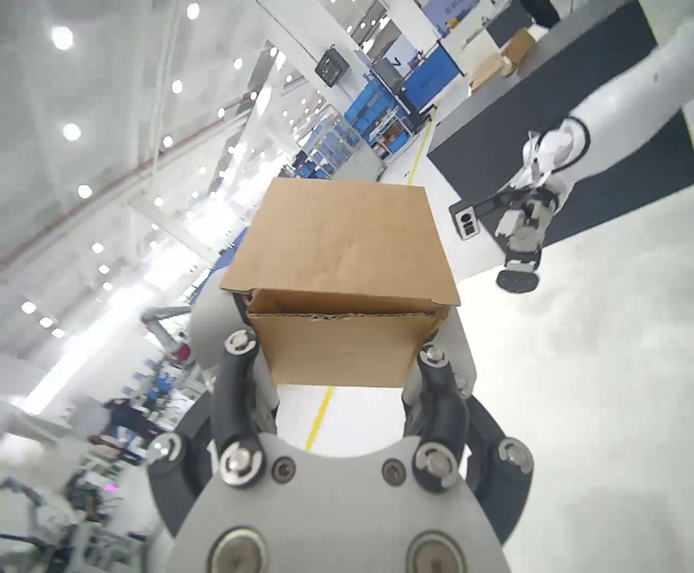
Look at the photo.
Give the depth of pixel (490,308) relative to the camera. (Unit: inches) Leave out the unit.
24.7
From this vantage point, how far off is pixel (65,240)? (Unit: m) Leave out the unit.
5.119
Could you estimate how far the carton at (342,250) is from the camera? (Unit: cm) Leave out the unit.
10.2
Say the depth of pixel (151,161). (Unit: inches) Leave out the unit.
235.2
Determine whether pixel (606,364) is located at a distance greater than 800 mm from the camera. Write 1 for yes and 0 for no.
0
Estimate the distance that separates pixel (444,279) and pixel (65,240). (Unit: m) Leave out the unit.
7.773
